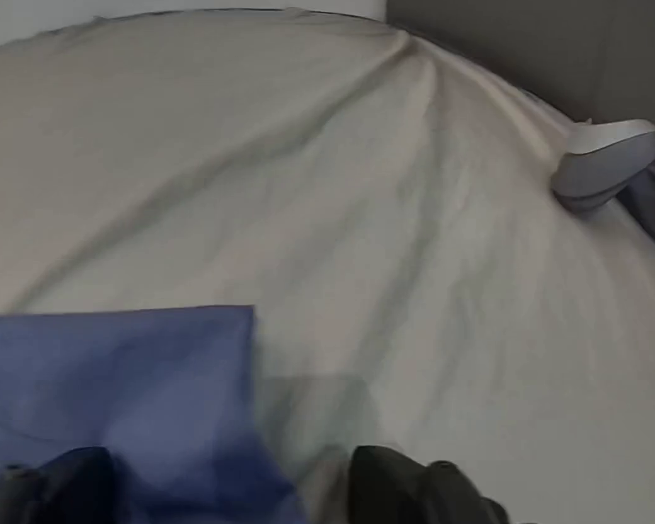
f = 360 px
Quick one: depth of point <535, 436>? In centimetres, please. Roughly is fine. 10
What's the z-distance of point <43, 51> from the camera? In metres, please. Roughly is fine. 0.35
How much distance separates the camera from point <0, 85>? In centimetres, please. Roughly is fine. 27
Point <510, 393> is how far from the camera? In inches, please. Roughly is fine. 4
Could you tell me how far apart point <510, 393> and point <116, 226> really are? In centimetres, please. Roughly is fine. 17
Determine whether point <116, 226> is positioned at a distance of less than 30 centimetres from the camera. yes
